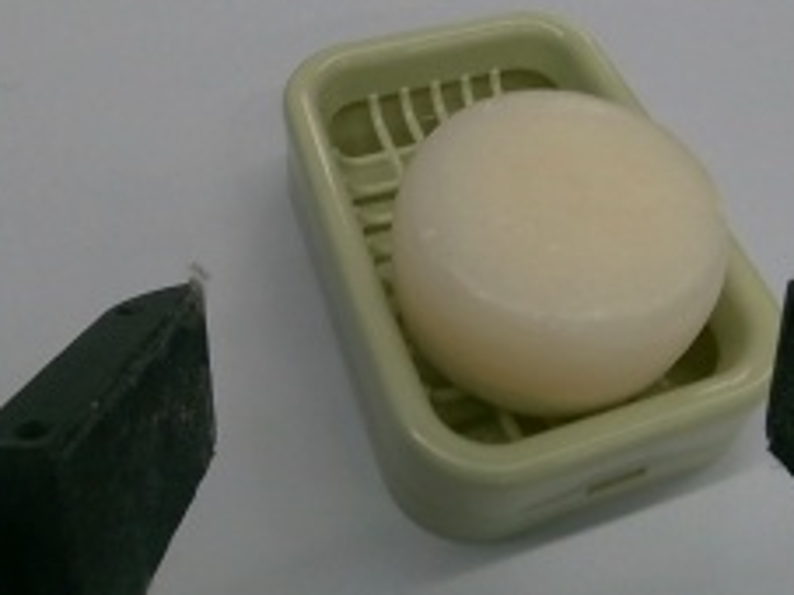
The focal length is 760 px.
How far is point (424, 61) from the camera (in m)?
0.201
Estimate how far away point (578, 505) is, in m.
0.159
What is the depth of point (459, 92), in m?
0.210
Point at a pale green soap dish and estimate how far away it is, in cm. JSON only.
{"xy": [487, 467], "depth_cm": 13.6}
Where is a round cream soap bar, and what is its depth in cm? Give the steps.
Location: (557, 225)
Edges: (393, 253), (725, 253)
Apparent size = 725 - 393 = 332 px
True size: about 6.9 cm
Distance from the camera = focal length * true size / apparent size = 760 * 6.9 / 332 = 15.8 cm
